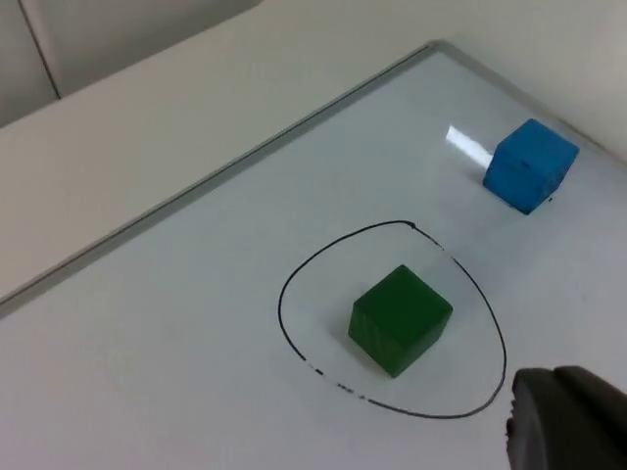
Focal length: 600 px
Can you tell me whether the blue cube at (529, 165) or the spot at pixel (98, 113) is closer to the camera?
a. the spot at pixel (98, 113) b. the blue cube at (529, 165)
b
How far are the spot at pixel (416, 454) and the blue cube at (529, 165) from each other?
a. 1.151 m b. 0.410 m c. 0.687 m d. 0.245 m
d
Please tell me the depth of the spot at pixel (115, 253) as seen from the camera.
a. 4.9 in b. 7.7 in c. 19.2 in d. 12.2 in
c
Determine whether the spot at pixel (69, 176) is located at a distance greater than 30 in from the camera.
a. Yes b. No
b
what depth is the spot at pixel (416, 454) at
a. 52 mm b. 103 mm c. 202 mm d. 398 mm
d
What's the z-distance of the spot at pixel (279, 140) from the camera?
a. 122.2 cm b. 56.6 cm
b
